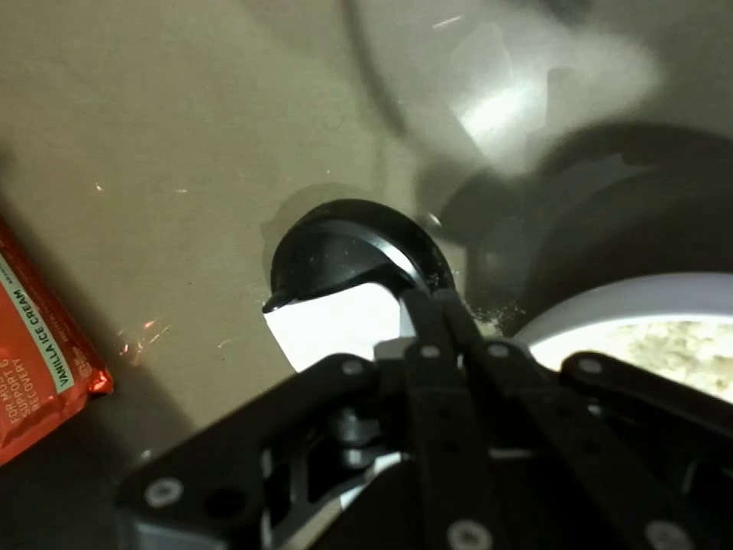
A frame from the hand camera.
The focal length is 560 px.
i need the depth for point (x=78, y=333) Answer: 428 millimeters
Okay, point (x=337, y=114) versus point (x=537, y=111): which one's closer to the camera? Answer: point (x=537, y=111)
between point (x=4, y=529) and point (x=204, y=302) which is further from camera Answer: point (x=4, y=529)
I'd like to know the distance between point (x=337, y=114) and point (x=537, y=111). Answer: 87 millimeters
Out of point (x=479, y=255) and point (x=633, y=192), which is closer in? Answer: point (x=633, y=192)
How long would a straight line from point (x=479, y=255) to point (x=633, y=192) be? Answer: 66 millimeters
